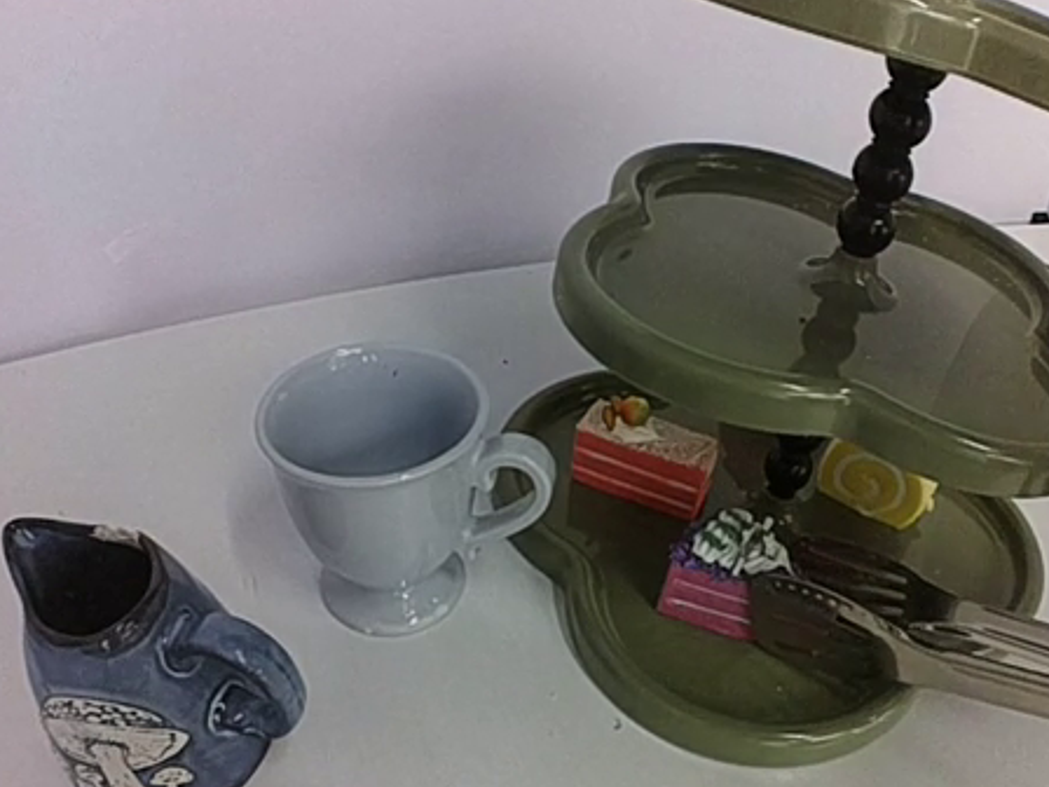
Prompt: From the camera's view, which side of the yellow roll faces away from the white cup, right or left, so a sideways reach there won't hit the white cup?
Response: right

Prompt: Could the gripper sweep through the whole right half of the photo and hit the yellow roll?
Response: yes

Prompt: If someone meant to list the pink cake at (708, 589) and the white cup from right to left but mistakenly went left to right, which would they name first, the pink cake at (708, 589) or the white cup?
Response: the white cup

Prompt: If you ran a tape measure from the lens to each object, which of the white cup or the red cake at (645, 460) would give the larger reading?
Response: the red cake

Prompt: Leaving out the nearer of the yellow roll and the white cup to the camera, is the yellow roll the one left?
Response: yes

